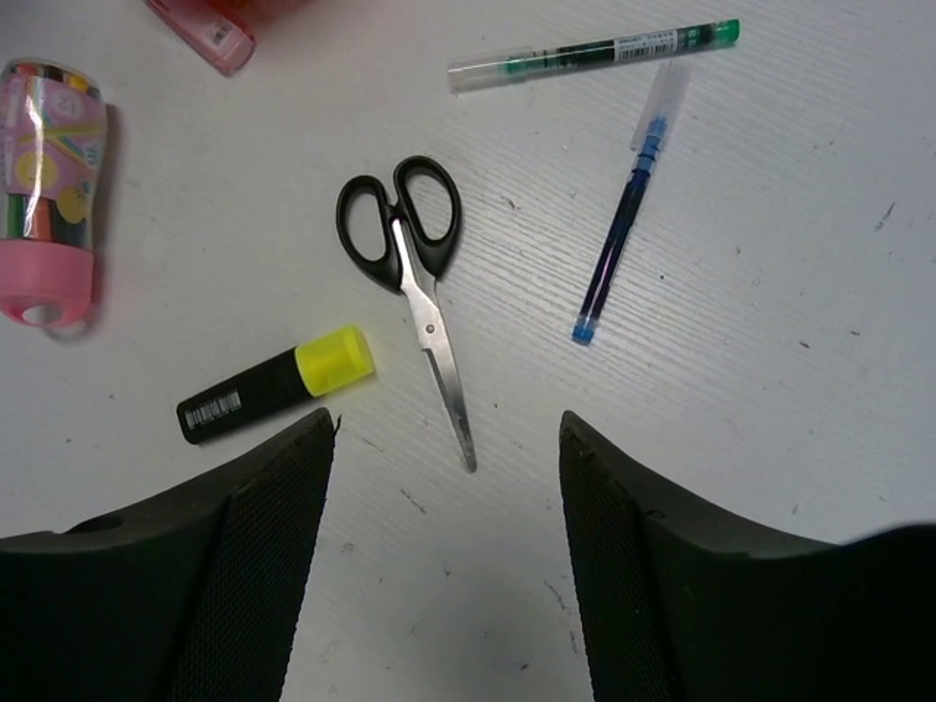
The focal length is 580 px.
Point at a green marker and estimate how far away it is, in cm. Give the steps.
Location: (508, 66)
Edge pixels: (450, 77), (738, 28)
Size in the image = √((738 − 450)² + (77 − 28)²) = 292 px
Physical size ≈ 14.1 cm
Distance from the camera = focal length × physical size ÷ size in the image = 580 × 14.1 ÷ 292 = 28.0 cm
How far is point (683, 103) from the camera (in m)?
0.275
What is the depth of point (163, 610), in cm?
6.7
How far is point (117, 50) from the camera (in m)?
0.332
